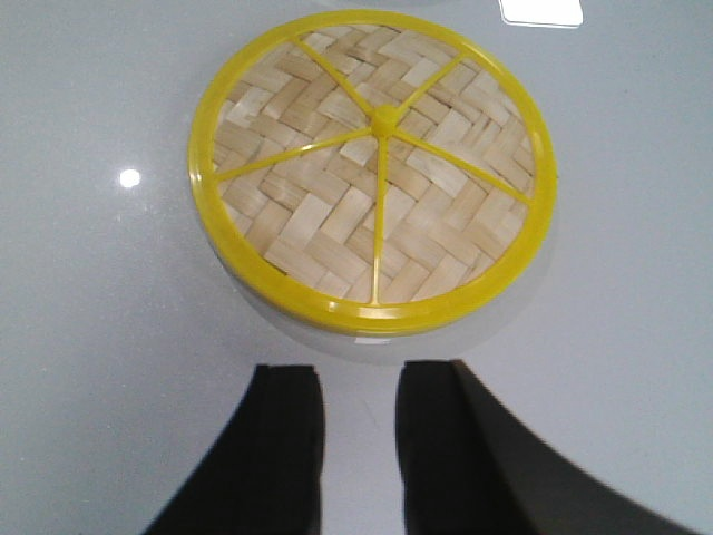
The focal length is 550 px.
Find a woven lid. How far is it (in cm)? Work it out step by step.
Location: (372, 162)
Endpoints: (222, 70), (517, 272)
Size in pixels = sqrt((517 - 222)**2 + (272 - 70)**2) = 358 px
True size ~ 21.1 cm
Depth = focal length * true size / size in pixels = 550 * 21.1 / 358 = 32.4 cm
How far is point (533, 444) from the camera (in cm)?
8.6
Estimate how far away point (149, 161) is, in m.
0.329
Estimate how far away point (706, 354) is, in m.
0.324
